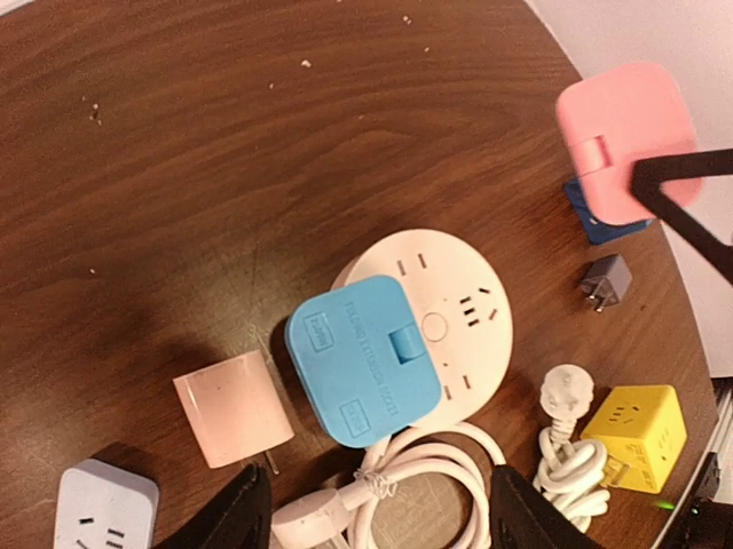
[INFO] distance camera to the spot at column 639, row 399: 23cm
